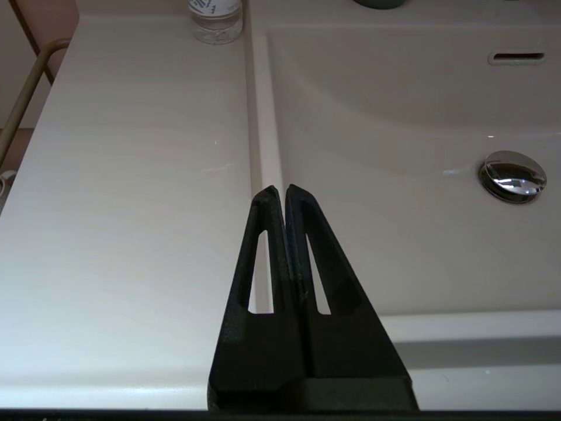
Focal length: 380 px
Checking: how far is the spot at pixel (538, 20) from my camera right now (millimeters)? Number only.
445
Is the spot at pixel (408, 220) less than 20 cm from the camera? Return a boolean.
false
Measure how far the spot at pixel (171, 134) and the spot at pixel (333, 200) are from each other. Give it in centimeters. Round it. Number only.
18
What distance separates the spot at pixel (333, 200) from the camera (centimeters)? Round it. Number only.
40
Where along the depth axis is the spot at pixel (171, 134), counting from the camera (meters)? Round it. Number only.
0.36
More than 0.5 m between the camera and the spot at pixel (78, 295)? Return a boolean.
false
